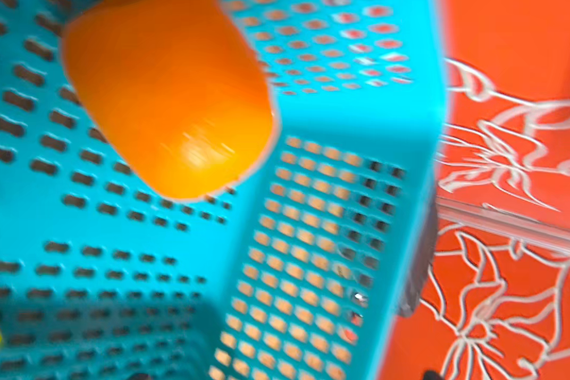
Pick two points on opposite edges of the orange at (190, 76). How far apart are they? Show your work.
Real size ≈ 4.9 cm
Edge pixels: (104, 135), (245, 39)
Size in the image = √((245 - 104)² + (135 - 39)²) = 171 px
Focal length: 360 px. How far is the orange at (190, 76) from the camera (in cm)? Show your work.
Depth = focal length × real size / size in the image = 360 × 4.9 / 171 = 10.3 cm
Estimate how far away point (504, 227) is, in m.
0.686
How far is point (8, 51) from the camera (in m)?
0.117
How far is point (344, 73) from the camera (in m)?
0.188
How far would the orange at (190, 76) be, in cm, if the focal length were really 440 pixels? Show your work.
Depth = focal length × real size / size in the image = 440 × 4.9 / 171 = 12.6 cm
